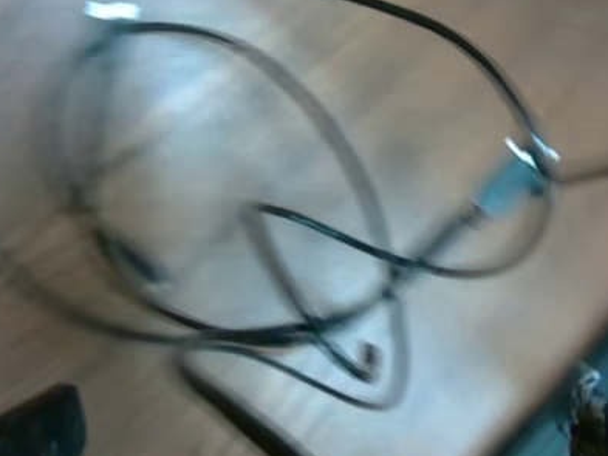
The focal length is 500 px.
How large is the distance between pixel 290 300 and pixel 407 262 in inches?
3.41

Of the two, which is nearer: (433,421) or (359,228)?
(359,228)

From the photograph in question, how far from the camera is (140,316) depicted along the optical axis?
11.48 inches

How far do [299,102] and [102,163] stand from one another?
0.113 metres

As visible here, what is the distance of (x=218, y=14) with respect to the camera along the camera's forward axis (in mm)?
272

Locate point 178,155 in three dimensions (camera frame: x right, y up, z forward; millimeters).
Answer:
(-68, 40, 281)

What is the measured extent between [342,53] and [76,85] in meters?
0.146

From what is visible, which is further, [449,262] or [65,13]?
[449,262]

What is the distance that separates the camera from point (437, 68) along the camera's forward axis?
1.053 feet

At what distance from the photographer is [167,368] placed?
0.304 meters

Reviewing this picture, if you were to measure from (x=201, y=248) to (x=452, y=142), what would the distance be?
17.9 centimetres

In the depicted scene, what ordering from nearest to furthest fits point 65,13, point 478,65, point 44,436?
point 44,436
point 65,13
point 478,65

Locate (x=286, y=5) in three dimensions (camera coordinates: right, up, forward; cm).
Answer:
(-0.9, 12.4, 28.2)

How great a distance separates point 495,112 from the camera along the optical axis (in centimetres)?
34.3

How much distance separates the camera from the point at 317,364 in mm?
338

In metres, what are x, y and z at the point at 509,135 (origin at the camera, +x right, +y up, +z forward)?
(0.147, 0.066, 0.351)

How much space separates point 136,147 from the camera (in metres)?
0.273

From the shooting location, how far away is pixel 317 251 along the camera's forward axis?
32.0 centimetres

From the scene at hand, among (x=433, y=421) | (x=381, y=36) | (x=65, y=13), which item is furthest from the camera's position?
(x=433, y=421)

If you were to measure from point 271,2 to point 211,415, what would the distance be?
24.9cm

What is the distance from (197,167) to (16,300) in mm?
117

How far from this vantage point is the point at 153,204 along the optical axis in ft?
0.924

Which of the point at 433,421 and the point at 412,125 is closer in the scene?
the point at 412,125
